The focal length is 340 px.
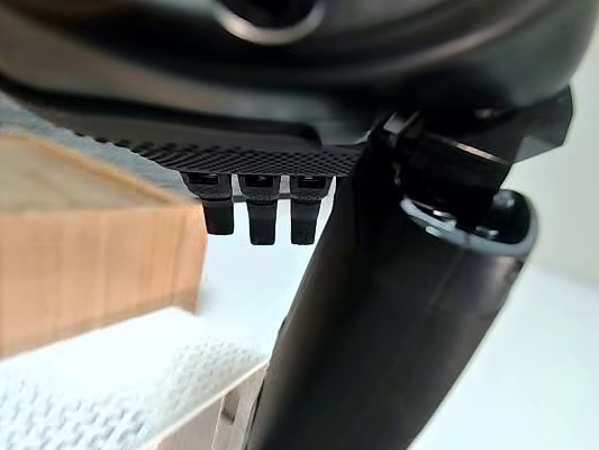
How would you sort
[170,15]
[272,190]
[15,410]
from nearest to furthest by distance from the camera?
[170,15], [272,190], [15,410]

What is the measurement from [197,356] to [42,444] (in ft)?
0.36

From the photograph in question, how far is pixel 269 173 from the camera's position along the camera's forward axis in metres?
0.10

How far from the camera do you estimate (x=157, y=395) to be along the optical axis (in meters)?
0.24

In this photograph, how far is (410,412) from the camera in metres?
0.06

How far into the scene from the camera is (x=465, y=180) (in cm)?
5.9

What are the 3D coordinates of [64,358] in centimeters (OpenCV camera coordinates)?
(-17.5, 9.9, 24.8)

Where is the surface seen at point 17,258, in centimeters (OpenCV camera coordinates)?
(-20.4, 2.4, 24.4)

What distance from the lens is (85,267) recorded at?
0.29m

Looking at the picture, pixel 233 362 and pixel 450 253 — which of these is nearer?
pixel 450 253

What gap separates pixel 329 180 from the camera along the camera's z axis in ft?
0.40

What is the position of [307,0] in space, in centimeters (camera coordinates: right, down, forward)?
(0.1, -2.7, 4.2)

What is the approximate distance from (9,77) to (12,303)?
0.901 feet

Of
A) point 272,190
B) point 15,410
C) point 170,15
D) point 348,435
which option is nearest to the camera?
point 170,15

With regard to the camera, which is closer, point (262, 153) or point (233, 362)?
point (262, 153)

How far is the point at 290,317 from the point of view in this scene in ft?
0.23

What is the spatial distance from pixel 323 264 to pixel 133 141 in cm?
4.2

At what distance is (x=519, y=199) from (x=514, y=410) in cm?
40.8

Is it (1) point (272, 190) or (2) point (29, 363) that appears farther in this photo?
(2) point (29, 363)

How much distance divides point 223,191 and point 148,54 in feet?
0.33

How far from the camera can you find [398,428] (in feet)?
0.20

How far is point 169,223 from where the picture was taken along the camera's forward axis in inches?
13.56
